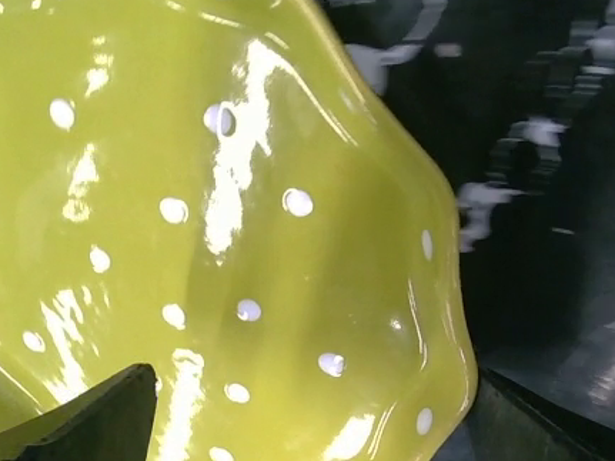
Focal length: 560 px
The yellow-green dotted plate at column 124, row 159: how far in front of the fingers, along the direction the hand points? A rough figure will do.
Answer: 5 cm
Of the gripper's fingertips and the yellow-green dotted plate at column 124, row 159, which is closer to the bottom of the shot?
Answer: the gripper's fingertips
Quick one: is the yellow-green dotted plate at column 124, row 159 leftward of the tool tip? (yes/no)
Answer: yes
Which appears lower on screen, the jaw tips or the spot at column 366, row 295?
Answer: the jaw tips
